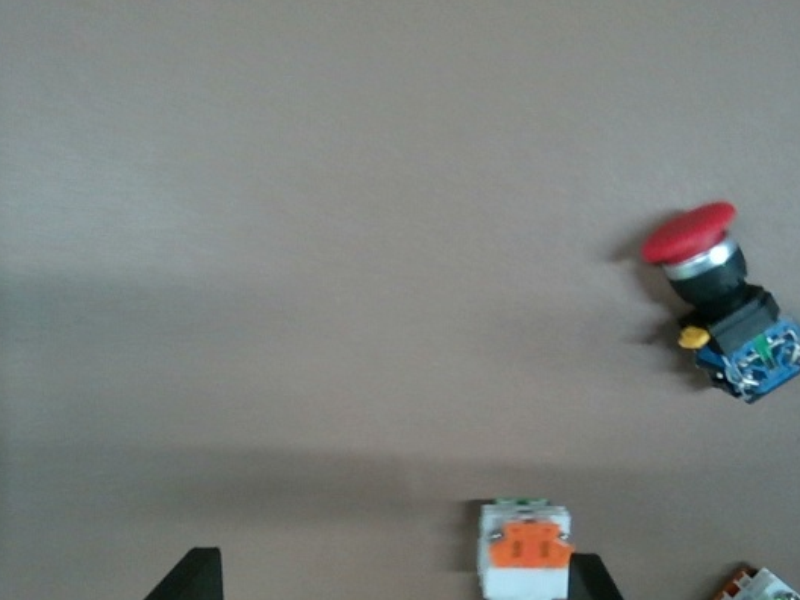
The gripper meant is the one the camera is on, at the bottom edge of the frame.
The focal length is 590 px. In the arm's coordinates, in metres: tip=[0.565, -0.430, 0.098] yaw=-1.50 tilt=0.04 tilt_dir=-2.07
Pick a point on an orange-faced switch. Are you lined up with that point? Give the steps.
Orange-faced switch: pixel (531, 544)
Spot straight below the gripper: (402, 476)
Error right in the image ≈ 0.053 m
Error up in the image ≈ -0.022 m
Image right, in the arm's axes = (cos(yaw), sin(yaw)) = (cos(-1.50), sin(-1.50)) = (0.071, -0.997)
Image up, in the arm's axes = (-sin(yaw), cos(yaw)) = (0.997, 0.071)
Move = error right · image right + error up · image up = 0.053 · (0.071, -0.997) + (-0.022) · (0.997, 0.071) = (-0.018, -0.054) m
Goal = tip + move = (0.565, -0.430) + (-0.018, -0.054) = (0.547, -0.484) m
Length of the move = √((-0.018)² + (-0.054)²) = 0.057 m
Lined up (within 0.02 m)? 0.057 ≥ 0.02, so no
